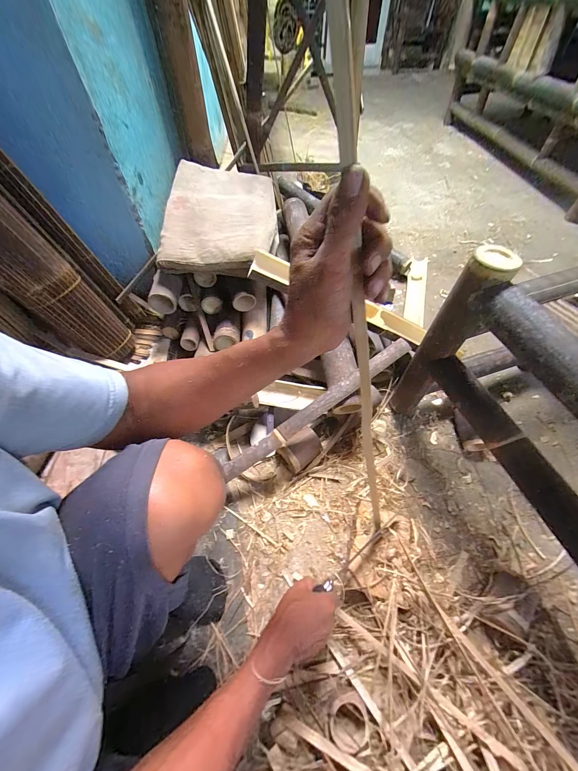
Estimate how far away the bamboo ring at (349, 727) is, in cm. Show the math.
Edge pixels: (347, 690), (352, 755)
Real size ≈ 10.3 cm
Size in the image = √((352 - 347)² + (755 - 690)²) = 65 px
Focal length ≈ 280 px
Distance = focal length · real size / size in the image = 280 · 10.3 / 65 = 44.4 cm
